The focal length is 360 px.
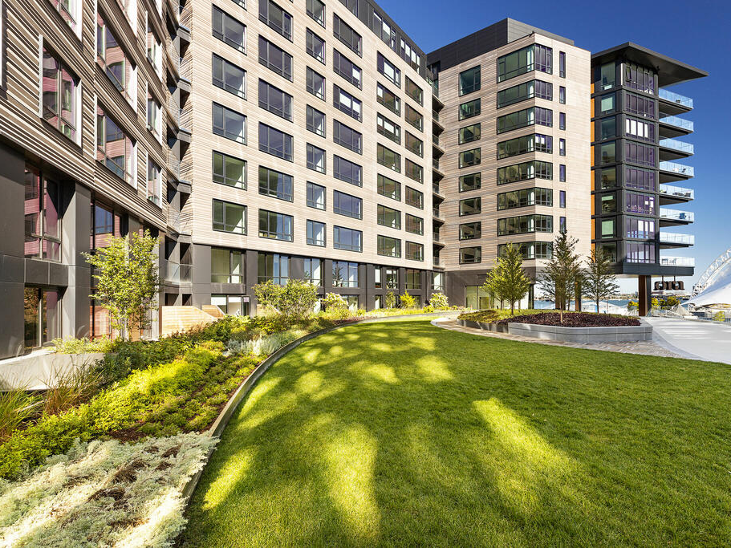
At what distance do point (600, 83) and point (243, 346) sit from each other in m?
49.9

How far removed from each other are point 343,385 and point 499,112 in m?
41.9

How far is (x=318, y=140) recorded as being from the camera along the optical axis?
30199 mm

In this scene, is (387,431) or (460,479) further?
(387,431)

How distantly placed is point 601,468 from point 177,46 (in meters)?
29.6

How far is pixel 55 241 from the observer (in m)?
11.5

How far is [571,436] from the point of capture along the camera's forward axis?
17.7ft

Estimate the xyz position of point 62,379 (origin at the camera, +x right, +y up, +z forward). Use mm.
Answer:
(-5697, -1980, 6889)

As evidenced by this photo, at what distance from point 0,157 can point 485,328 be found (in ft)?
61.0

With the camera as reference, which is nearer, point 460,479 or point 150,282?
point 460,479

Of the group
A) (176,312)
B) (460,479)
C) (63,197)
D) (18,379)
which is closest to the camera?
(460,479)

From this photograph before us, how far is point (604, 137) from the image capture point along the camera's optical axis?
40.7 meters

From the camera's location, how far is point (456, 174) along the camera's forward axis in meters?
44.2

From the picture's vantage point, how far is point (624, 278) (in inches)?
1725

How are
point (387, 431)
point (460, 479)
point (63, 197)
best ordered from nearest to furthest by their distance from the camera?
point (460, 479) → point (387, 431) → point (63, 197)

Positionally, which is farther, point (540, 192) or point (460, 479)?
point (540, 192)

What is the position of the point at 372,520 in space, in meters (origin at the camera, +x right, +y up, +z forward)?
(0.08, -2.72, 3.92)

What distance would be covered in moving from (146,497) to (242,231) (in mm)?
22480

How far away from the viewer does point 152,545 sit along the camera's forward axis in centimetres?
327

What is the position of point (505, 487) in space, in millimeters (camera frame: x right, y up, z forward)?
(1739, -2637, 4333)

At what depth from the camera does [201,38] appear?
76.7 ft

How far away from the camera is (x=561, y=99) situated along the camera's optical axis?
38936mm

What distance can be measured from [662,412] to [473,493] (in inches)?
166
